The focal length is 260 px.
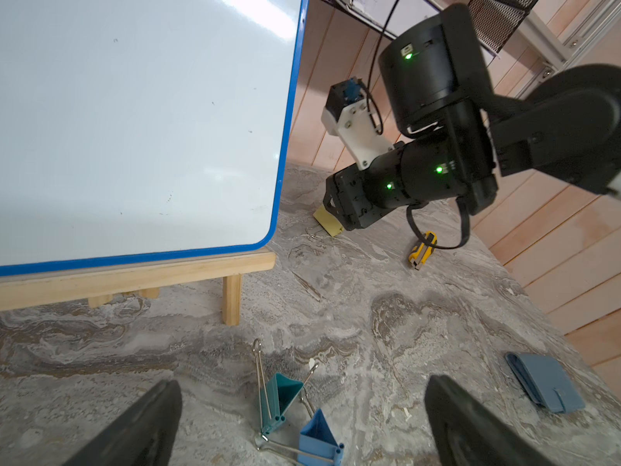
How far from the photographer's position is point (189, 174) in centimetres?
17.3

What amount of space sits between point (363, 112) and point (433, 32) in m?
0.11

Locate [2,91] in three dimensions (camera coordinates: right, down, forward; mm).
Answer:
(-141, -61, 116)

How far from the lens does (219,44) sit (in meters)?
0.15

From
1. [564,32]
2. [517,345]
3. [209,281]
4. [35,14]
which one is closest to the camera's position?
[35,14]

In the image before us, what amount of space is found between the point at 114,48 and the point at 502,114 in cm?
22.9

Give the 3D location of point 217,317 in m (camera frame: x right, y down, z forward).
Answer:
(-0.094, 0.080, 0.259)

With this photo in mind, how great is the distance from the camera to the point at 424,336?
0.37 metres

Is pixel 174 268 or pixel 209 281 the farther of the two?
pixel 209 281

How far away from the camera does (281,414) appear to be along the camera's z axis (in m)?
0.19

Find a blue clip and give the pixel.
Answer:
[319,439]

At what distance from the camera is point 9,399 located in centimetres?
16.4

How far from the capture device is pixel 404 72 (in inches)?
7.50

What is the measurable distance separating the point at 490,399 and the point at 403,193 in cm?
30.8

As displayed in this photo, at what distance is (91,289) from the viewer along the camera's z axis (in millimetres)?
153

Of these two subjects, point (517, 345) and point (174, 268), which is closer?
point (174, 268)

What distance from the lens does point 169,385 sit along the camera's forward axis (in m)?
0.09

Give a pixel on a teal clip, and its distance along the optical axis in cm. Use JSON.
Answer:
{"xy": [281, 397], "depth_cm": 20.6}

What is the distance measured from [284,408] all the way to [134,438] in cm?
14.8
